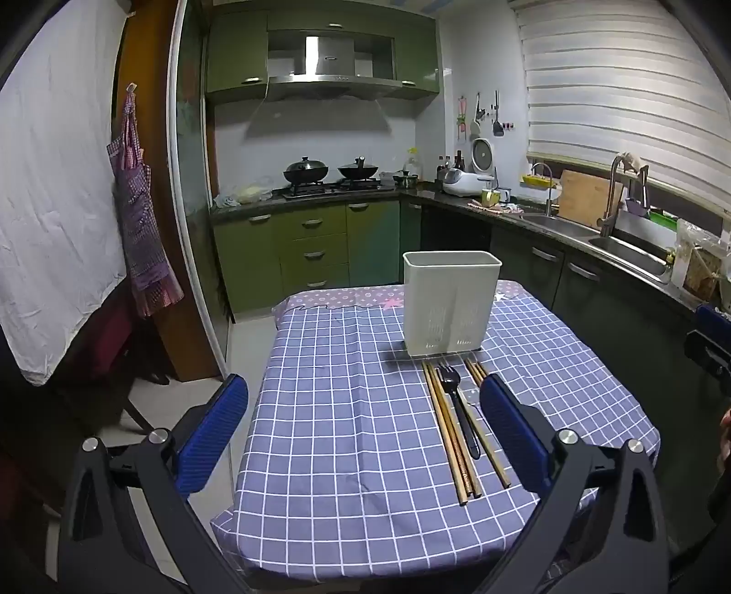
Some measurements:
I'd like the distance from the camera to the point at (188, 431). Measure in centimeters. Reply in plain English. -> The z-distance from the camera to the point at (188, 431) is 6.8 centimeters.
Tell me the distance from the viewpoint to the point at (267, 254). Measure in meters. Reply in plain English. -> Measured from the camera, the point at (267, 254) is 1.753 meters away.
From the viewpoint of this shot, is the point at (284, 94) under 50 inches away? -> nope
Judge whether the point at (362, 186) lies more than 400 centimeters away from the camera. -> nope
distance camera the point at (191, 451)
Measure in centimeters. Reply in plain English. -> The point at (191, 451) lies at roughly 6.2 centimeters from the camera.
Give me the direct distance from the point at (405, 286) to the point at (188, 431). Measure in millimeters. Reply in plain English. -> The distance of the point at (405, 286) from the point at (188, 431) is about 374 millimeters.
